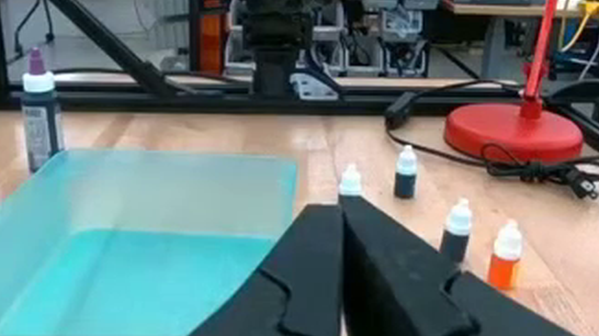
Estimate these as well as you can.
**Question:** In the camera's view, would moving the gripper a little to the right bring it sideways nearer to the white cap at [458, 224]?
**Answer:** yes

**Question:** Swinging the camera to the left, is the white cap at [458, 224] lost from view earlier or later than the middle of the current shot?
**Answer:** earlier

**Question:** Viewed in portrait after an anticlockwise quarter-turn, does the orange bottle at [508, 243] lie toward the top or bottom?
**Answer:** top

